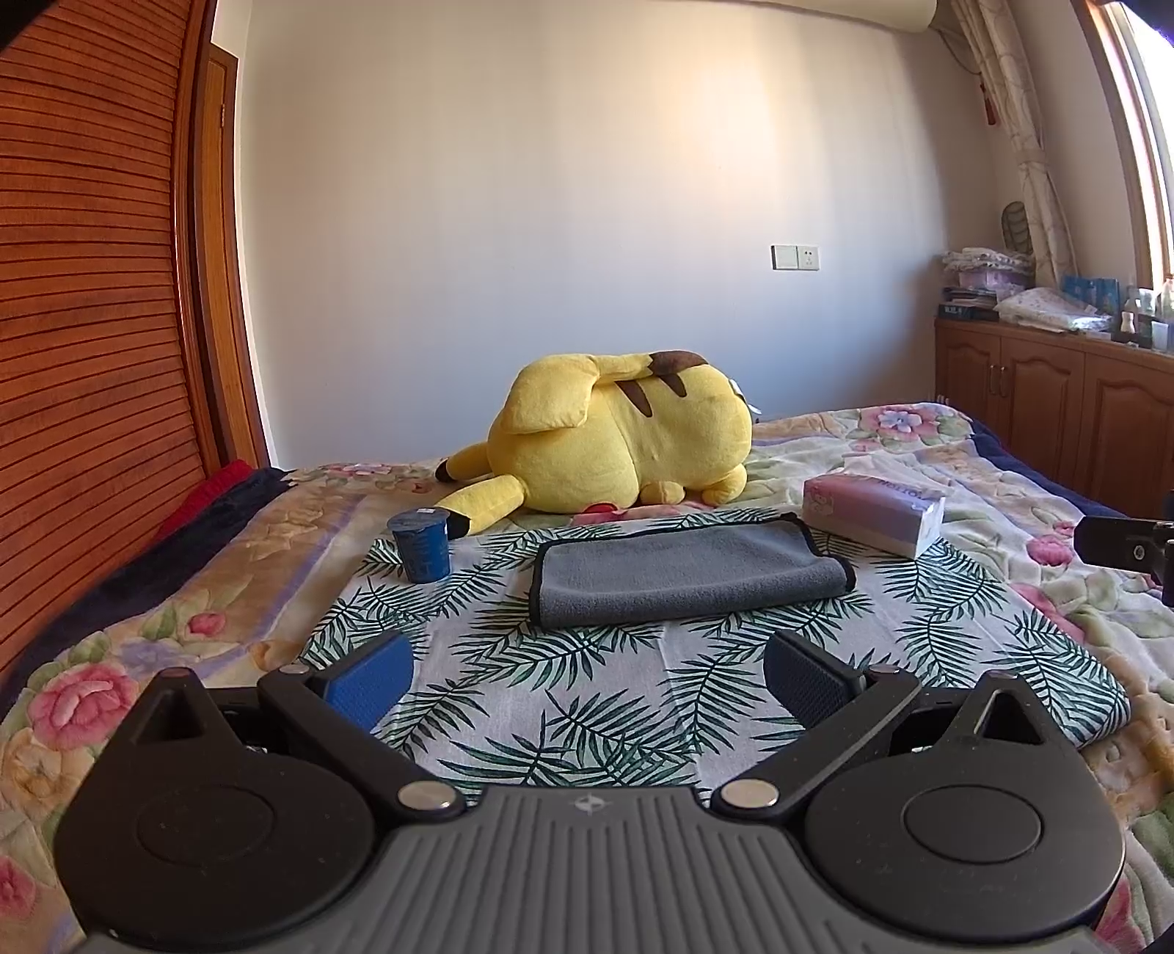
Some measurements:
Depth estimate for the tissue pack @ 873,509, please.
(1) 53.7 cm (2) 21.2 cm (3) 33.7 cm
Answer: 1
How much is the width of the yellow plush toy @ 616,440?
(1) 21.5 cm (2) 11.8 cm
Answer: 1
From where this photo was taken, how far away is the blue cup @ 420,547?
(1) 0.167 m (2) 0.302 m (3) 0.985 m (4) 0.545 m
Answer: 4
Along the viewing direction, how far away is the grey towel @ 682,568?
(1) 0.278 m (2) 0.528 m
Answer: 2
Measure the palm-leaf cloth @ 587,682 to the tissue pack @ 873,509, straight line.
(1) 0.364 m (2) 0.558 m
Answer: 1
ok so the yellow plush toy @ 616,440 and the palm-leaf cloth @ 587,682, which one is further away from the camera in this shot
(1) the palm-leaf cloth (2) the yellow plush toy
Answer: 2
